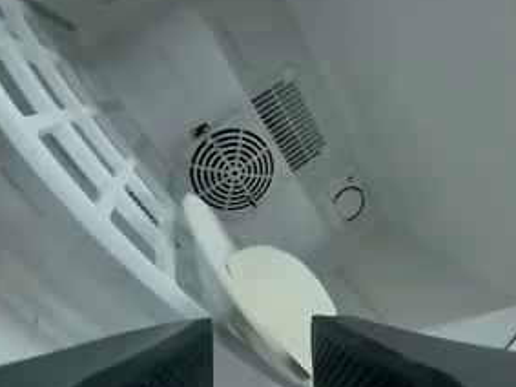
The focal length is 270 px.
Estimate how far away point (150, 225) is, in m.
0.107
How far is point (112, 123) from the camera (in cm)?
14.9
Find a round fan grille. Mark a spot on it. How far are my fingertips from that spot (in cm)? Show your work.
Where the fingertips would meet: pixel (290, 303), depth ≈ 11.0 cm
Round fan grille: pixel (232, 168), depth ≈ 24.4 cm
Ahead = object depth - fingertip depth = 24.4 - 11.0 = 13.4 cm
Right of the fingertips ≈ -4.3 cm
Down from the fingertips ≈ -6.1 cm
Total distance = √(ahead² + right² + down²) = √(13.4² + (-4.3)² + (-6.1)²) = 15.3 cm
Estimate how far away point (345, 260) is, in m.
0.312
